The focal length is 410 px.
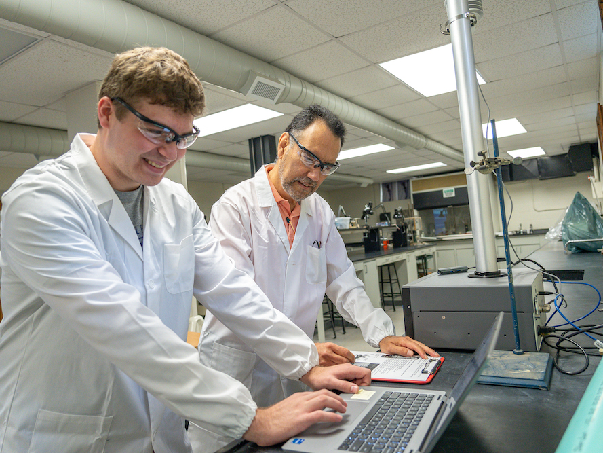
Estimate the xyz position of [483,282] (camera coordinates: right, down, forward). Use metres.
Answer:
(0.57, 0.18, 1.28)

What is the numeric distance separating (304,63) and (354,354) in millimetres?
2899

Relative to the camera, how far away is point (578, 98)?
5.22 m

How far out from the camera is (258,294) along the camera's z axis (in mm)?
1106

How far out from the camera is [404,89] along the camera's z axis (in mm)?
4319

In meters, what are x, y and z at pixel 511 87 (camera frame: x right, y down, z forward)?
(2.31, -1.52, 4.54)

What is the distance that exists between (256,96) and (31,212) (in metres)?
2.85

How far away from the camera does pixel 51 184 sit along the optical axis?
31.7 inches

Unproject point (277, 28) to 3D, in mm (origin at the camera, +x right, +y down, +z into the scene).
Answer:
(-172, -1389, 2886)

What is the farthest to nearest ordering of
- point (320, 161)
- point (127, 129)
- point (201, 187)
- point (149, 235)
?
point (201, 187) > point (320, 161) > point (149, 235) > point (127, 129)

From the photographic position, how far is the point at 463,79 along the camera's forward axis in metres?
1.44

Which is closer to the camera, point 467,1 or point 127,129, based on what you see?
point 127,129

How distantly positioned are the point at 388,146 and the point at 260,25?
425 centimetres

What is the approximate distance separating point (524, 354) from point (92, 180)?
1.16m

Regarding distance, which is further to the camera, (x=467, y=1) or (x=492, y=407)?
(x=467, y=1)

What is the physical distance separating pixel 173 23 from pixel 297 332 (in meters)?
2.40

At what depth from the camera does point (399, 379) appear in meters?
0.99

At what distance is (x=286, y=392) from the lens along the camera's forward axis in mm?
1415

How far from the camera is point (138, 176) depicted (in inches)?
36.0

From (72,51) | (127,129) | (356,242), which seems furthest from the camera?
(356,242)

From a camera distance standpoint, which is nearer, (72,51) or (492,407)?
(492,407)

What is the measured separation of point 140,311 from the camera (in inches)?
30.1

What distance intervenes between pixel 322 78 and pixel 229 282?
3.21 meters
